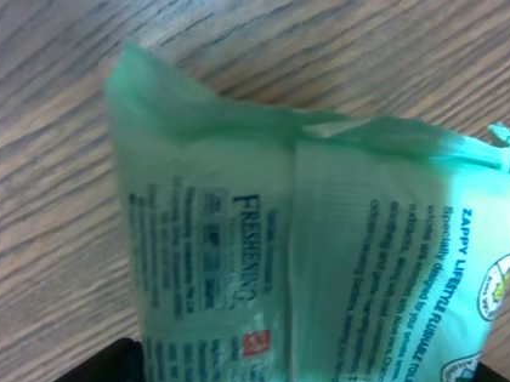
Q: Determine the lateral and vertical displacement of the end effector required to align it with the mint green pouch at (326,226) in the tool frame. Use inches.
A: right by 0.3; up by 1.7
